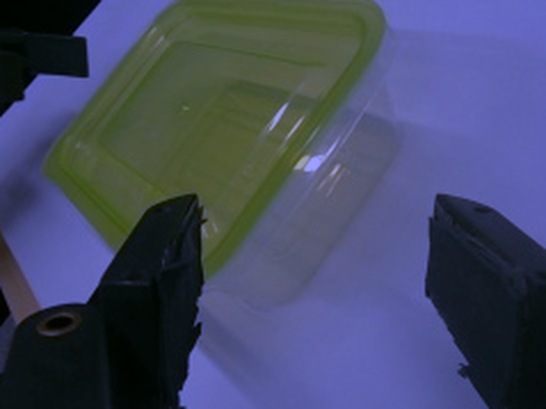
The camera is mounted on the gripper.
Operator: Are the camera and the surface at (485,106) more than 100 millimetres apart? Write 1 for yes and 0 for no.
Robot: 1
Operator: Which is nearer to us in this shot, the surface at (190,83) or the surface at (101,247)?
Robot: The surface at (190,83).
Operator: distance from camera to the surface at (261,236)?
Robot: 145 millimetres.
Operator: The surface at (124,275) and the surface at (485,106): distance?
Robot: 149 millimetres.
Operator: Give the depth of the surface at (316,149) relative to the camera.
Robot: 144 millimetres.
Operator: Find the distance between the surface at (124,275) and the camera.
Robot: 74 millimetres.
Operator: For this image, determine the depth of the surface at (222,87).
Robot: 201 millimetres.
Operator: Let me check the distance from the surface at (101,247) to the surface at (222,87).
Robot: 122 millimetres.
